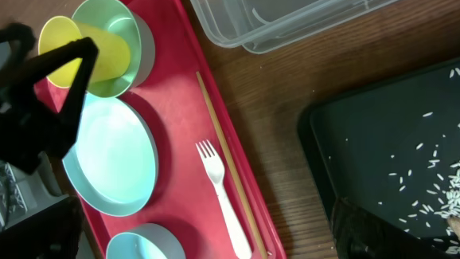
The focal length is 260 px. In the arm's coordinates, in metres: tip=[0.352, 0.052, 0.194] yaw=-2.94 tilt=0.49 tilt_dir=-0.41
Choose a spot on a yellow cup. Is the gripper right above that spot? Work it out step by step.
Yellow cup: at (63, 30)
Where the gripper would land: (283, 120)
Offset right in the picture: about -0.232 m
Offset up in the picture: about 0.096 m
Picture right, in the arm's axes = (cos(yaw), sin(yaw)) = (cos(-2.94), sin(-2.94)) = (-0.980, -0.200)
Picture up, in the arm's axes = (-sin(yaw), cos(yaw)) = (0.200, -0.980)
Move = offset right * picture right + offset up * picture up = -0.232 * (-0.980, -0.200) + 0.096 * (0.200, -0.980) = (0.247, -0.048) m
Goal = tip + move = (0.352, 0.052) + (0.247, -0.048) = (0.599, 0.004) m
Length of the move = sqrt(0.247^2 + (-0.048)^2) = 0.252 m
Lined up (within 0.02 m)? 0.252 >= 0.02, so no
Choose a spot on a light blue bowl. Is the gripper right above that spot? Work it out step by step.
Light blue bowl: at (148, 234)
Where the gripper would land: (283, 120)
Offset right in the picture: about -0.163 m
Offset up in the picture: about -0.163 m
Picture right, in the arm's axes = (cos(yaw), sin(yaw)) = (cos(-2.94), sin(-2.94)) = (-0.980, -0.200)
Picture up, in the arm's axes = (-sin(yaw), cos(yaw)) = (0.200, -0.980)
Move = offset right * picture right + offset up * picture up = -0.163 * (-0.980, -0.200) + (-0.163) * (0.200, -0.980) = (0.127, 0.192) m
Goal = tip + move = (0.352, 0.052) + (0.127, 0.192) = (0.479, 0.244) m
Length of the move = sqrt(0.127^2 + 0.192^2) = 0.230 m
Lined up (within 0.02 m)? 0.230 >= 0.02, so no
